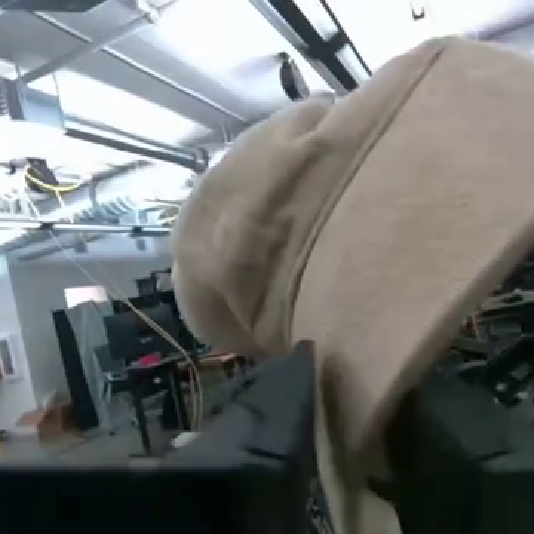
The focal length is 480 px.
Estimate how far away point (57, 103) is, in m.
3.574
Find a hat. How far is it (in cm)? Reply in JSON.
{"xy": [374, 205], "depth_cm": 10.0}
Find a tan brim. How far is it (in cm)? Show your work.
Pixel: (457, 193)
Edge pixels: (328, 491), (511, 52)
Apparent size = √((511 − 328)² + (491 − 52)²) = 476 px
Real size ≈ 9.3 cm
Depth = focal length × real size ÷ apparent size = 480 × 9.3 ÷ 476 = 9.4 cm
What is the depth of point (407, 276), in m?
0.093
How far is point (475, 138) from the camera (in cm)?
9.2
